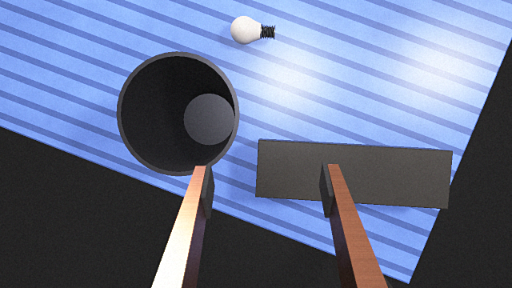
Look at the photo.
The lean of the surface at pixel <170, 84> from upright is 6°.
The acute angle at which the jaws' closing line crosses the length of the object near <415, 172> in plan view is 4°.
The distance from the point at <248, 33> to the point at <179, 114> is 10 centimetres.
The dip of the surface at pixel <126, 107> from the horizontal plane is 83°.
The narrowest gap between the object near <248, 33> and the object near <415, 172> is 9 centimetres.
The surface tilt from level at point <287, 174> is 0°.
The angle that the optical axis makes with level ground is 86°.
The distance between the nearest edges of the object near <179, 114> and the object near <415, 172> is 2 centimetres.
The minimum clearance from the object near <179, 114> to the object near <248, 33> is 5 centimetres.
